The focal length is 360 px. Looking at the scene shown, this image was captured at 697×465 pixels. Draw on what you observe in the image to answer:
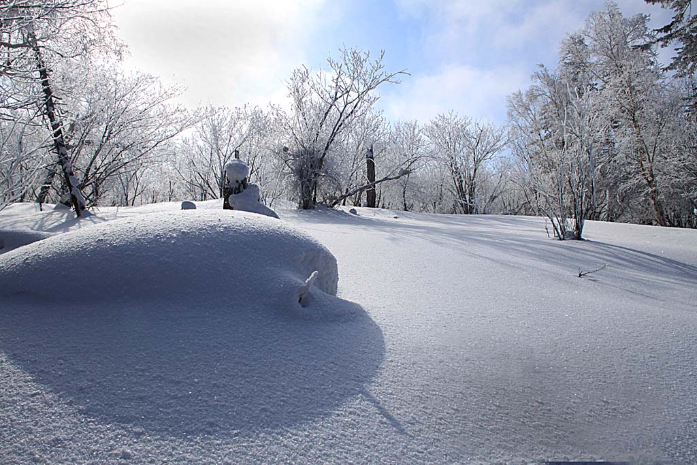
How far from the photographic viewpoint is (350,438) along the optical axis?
1.01 metres

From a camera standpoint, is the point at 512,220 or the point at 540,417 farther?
the point at 512,220

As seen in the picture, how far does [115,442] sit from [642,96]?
15.1 metres

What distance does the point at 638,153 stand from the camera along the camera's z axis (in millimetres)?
11922

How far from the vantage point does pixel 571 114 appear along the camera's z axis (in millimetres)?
5344

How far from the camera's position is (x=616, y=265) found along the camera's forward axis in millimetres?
3652

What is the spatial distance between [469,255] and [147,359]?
3034mm

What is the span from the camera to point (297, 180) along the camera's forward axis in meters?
8.98

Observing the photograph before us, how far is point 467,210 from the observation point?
21.0m

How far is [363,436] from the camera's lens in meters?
1.02

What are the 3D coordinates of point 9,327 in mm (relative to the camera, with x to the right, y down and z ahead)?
(-1235, 344, 1311)

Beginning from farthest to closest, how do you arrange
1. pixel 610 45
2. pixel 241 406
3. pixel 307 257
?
pixel 610 45 > pixel 307 257 > pixel 241 406

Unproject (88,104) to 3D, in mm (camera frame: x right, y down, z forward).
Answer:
(-4855, -2386, 6715)

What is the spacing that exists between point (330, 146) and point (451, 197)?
17408 millimetres

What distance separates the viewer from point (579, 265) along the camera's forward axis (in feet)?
11.5

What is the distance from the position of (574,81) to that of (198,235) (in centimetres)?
1578

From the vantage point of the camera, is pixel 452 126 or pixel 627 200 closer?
pixel 627 200

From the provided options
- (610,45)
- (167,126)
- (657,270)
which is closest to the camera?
(657,270)

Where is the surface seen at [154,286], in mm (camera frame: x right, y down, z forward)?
(-801, 222, 1484)

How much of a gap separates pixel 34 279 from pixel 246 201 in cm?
319

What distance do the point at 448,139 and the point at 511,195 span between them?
8976 mm

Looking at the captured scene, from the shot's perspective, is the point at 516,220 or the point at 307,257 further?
the point at 516,220

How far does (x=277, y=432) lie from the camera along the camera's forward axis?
3.23 ft
